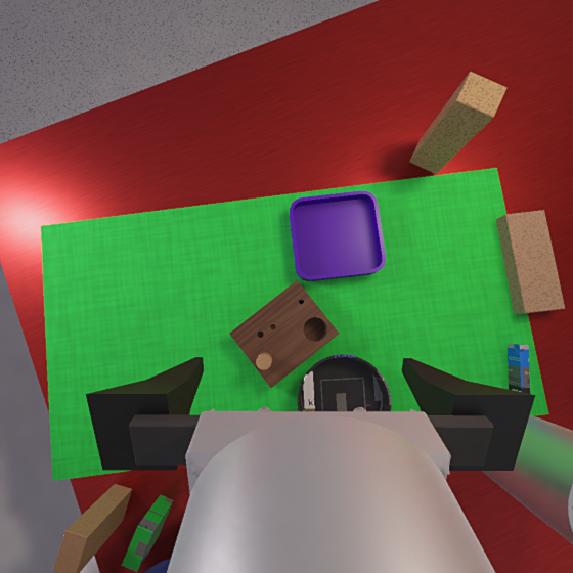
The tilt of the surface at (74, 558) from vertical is 89°.
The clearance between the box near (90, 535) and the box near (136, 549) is 3.1 centimeters.
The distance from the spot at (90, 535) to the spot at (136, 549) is 5.2 centimeters.
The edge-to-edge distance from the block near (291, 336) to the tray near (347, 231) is 0.7 centimeters.
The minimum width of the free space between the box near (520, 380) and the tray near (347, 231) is 19.3 centimeters.
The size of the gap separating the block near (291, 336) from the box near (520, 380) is 22.5 centimeters.
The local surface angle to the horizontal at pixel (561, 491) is 90°.
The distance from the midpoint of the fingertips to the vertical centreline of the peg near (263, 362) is 4.5 centimeters.
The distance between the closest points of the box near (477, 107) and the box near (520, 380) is 24.8 centimeters.
